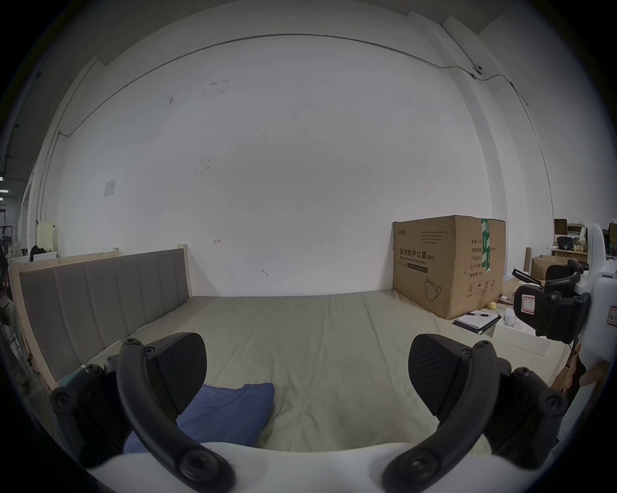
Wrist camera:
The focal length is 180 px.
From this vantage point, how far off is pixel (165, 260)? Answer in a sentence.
The distance between the lens and pixel (165, 260) is 0.860 metres.

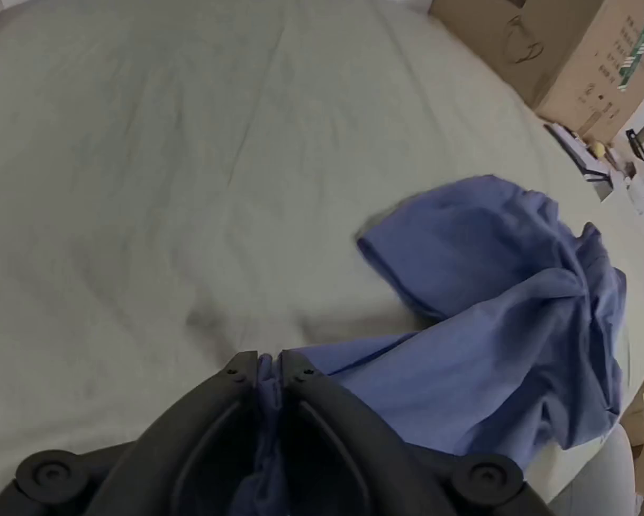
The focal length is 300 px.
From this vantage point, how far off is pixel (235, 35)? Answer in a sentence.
The distance between the lens and pixel (235, 35) is 0.338 metres.

